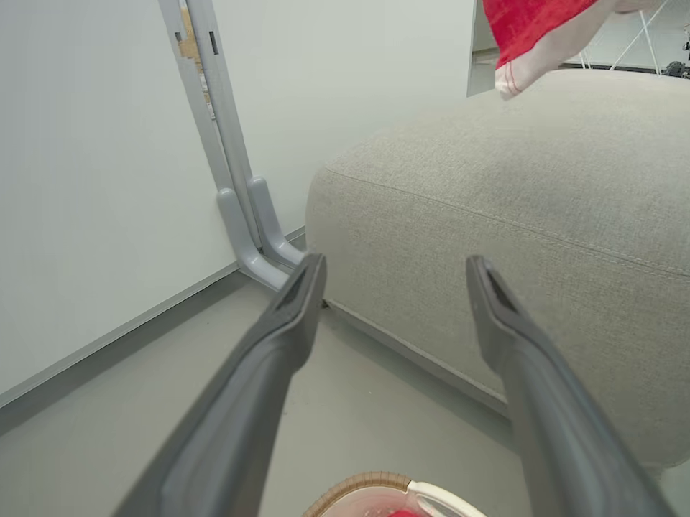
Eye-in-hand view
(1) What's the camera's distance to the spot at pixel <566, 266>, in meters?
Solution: 0.295
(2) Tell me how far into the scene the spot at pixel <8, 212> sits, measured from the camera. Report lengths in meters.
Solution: 0.483
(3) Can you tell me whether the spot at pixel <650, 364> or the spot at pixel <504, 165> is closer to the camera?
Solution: spot at pixel <650, 364>
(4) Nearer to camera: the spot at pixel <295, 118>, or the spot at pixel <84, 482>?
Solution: spot at pixel <84, 482>
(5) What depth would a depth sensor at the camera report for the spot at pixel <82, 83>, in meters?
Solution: 0.491
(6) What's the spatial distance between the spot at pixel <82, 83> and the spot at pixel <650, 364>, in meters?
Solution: 0.731
